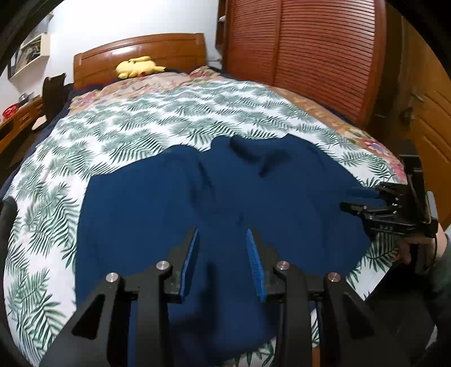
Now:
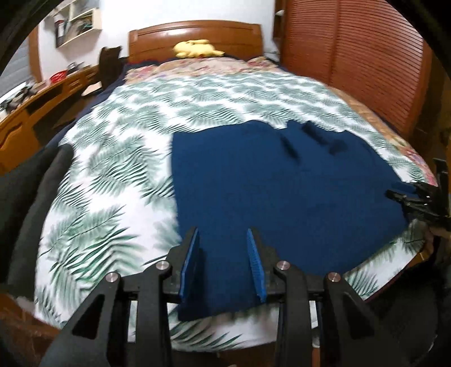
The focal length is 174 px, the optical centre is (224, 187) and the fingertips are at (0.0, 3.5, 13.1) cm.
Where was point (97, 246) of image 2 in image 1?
[37, 310]
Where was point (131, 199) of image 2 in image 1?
[55, 261]
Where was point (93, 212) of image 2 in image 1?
[31, 275]
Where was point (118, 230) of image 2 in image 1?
[47, 296]
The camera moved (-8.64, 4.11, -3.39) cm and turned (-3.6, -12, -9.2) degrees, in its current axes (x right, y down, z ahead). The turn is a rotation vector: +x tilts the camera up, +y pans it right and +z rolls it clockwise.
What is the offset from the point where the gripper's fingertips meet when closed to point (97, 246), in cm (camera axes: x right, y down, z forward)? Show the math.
Match in image 1: (37, 310)
Lens distortion: too large to triangulate
Depth by eye ≈ 15.8 cm
Right of the camera ≈ -15.2 cm
Down from the camera ≈ 7.0 cm
From the fingertips = (right, down, depth) - fingertips = (-15.2, 7.0, 15.8) - (0.0, 3.5, 13.1) = (-15.2, 3.5, 2.7) cm
Would the fingertips close on that exact spot? no
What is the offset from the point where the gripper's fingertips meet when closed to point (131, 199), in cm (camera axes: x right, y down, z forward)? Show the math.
Match in image 1: (55, 261)
Lens distortion: too large to triangulate
Depth by eye ≈ 22.7 cm
Right of the camera ≈ -13.5 cm
Down from the camera ≈ 1.6 cm
From the fingertips = (right, down, depth) - fingertips = (-13.5, 1.6, 22.7) - (0.0, 3.5, 13.1) = (-13.5, -1.9, 9.6) cm
Would the fingertips close on that exact spot? no
